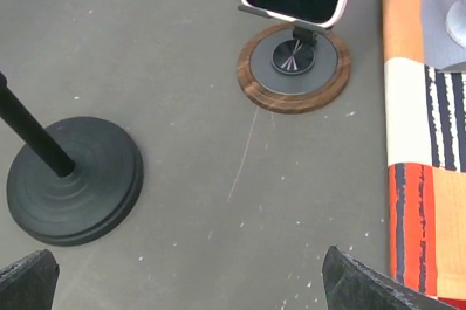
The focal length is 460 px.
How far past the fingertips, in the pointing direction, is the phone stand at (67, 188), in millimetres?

152

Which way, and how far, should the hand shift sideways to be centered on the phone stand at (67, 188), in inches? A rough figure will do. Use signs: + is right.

-4

